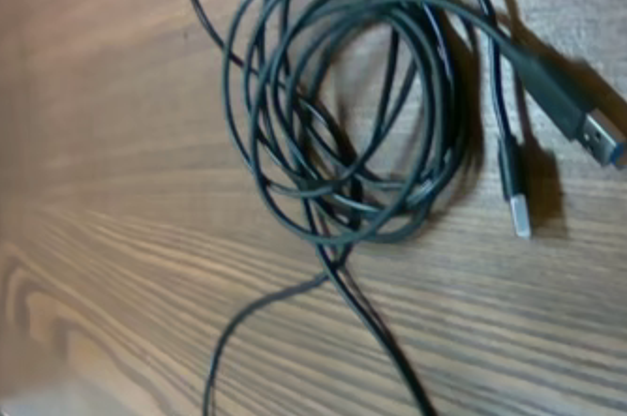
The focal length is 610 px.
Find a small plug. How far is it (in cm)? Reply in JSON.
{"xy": [581, 120], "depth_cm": 17.3}
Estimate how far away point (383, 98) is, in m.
0.24
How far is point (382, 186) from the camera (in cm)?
24.5
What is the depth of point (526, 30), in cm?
19.3
